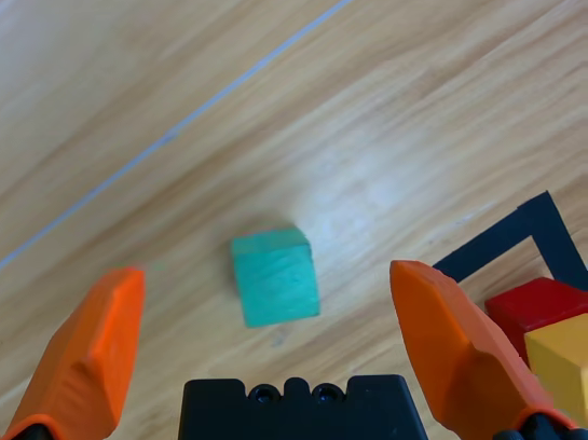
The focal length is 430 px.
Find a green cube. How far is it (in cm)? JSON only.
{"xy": [273, 277], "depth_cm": 21.6}
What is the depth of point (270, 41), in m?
0.224
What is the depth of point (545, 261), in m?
0.261
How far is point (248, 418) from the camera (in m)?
0.073
